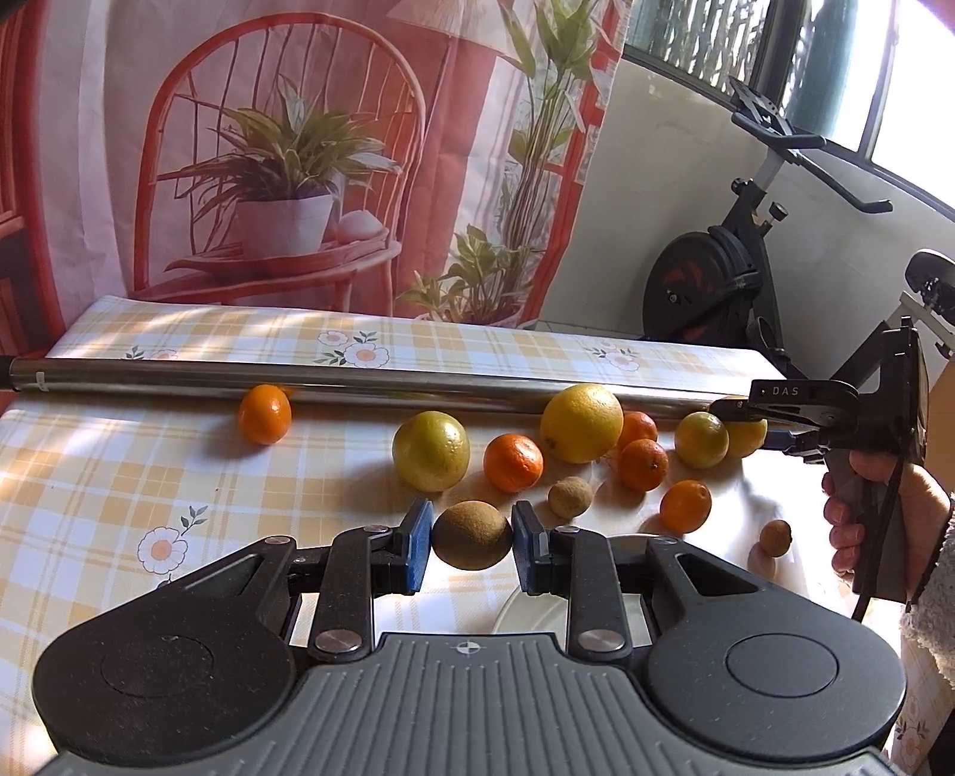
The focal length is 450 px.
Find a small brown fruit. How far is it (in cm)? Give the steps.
Pixel: (472, 535)
Endpoints: (445, 562), (498, 510)
Span in the image = sqrt((498 - 445)**2 + (562 - 510)**2) = 74 px
Physical span ~ 2.4 cm
Depth = focal length * physical span / span in the image = 450 * 2.4 / 74 = 14.6 cm
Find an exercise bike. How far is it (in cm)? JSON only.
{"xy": [708, 292], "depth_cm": 113.9}
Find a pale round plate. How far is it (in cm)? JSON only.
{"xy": [525, 612], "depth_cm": 19.9}
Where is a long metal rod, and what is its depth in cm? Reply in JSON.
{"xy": [512, 391], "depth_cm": 33.2}
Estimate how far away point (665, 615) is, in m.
0.073
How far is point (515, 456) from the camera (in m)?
0.271
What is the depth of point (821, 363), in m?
1.003
